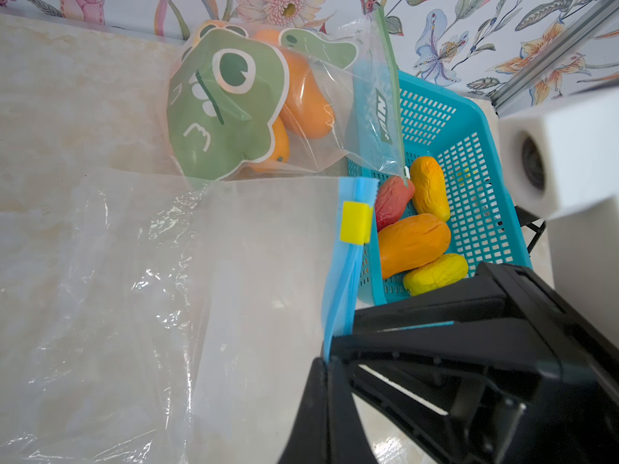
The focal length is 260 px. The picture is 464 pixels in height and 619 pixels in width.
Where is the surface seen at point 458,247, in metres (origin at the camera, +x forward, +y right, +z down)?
(0.428, 0.255, 0.025)

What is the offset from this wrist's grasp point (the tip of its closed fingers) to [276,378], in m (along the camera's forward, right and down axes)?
(0.202, -0.043, 0.105)

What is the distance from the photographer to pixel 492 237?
1.265ft

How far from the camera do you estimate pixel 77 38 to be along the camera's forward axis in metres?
0.351

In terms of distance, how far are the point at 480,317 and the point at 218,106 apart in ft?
0.887

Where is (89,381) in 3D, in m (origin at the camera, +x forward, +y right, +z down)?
(0.253, -0.197, 0.127)

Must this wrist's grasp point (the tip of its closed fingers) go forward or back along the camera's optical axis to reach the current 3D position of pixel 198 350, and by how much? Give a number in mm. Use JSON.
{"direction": "forward", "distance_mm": 189}

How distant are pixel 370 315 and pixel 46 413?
0.299 m

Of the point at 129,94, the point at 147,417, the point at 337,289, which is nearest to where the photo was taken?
the point at 337,289

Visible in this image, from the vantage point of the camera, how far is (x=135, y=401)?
25.8cm

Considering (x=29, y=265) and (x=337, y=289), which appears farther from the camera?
(x=29, y=265)

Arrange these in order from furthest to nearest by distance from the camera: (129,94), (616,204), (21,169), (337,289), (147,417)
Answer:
(129,94), (21,169), (147,417), (337,289), (616,204)

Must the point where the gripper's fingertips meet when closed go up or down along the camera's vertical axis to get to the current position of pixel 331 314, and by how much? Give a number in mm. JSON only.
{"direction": "up", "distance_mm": 20}

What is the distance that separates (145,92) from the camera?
1.168 ft

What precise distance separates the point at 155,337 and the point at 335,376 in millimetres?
261

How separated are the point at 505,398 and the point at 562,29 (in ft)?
2.792

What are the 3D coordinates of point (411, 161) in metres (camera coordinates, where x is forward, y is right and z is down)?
(0.481, 0.196, -0.127)

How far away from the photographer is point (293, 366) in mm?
308

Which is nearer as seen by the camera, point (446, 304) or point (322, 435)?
point (322, 435)

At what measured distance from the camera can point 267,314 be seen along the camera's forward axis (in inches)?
12.47

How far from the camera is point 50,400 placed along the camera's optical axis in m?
0.243

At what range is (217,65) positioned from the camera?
25.7cm

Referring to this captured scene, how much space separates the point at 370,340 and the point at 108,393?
27.9 cm

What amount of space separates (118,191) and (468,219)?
49.7cm

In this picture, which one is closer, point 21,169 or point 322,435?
point 322,435

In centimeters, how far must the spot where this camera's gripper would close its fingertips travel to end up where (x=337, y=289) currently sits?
2.9

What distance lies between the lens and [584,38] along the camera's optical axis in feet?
1.768
